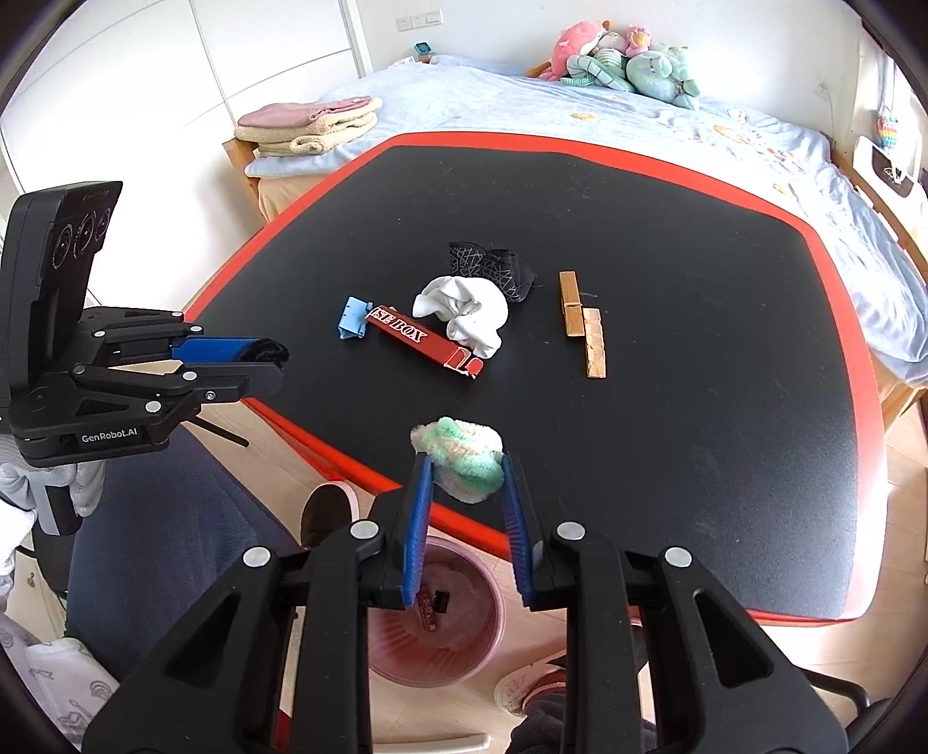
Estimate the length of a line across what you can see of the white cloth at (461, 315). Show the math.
Real size ≈ 4.3 cm
Opposite edges: (448, 337), (484, 279)
Apparent size = sqrt((484 - 448)^2 + (337 - 279)^2) = 68 px
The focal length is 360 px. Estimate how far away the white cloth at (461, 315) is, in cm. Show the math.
Distance = focal length * real size / apparent size = 360 * 4.3 / 68 = 22.8 cm
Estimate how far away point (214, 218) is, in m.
1.126
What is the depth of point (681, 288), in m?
0.250
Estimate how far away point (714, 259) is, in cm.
26.6
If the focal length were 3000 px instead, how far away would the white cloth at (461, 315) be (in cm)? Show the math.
Distance = focal length * real size / apparent size = 3000 * 4.3 / 68 = 189.7 cm
